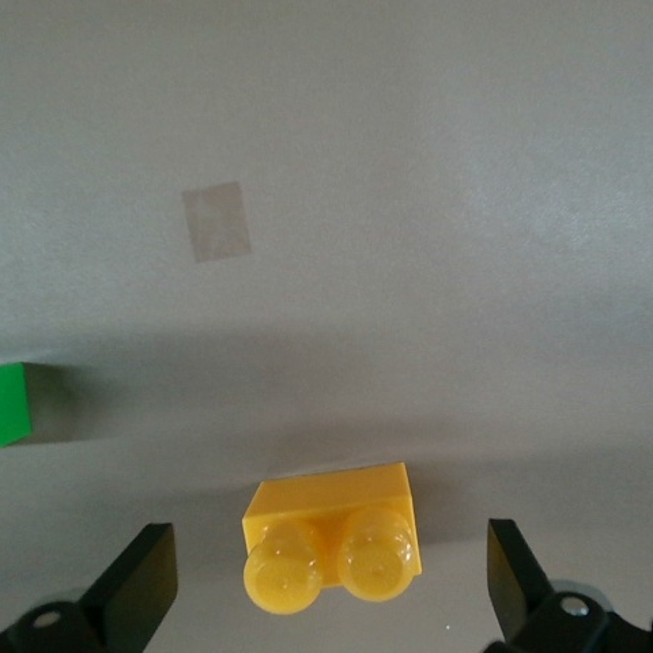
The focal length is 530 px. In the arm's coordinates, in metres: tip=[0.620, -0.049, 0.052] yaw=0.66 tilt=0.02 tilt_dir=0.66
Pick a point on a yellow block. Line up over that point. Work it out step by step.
Yellow block: pixel (331, 529)
Spot straight below the gripper: (339, 483)
Error right in the image ≈ -0.003 m
Error up in the image ≈ -0.012 m
Image right, in the arm's axes = (cos(yaw), sin(yaw)) = (cos(0.66), sin(0.66)) = (0.790, 0.613)
Image up, in the arm's axes = (-sin(yaw), cos(yaw)) = (-0.613, 0.790)
Move = error right × image right + error up × image up = -0.003 × (0.790, 0.613) + (-0.012) × (-0.613, 0.790) = (0.005, -0.011) m
Target = tip + move = (0.620, -0.049) + (0.005, -0.011) = (0.625, -0.060) m
Length of the move = √(0.005² + (-0.011)²) = 0.012 m
Lined up already (within 0.02 m)? 0.012 < 0.02, so yes
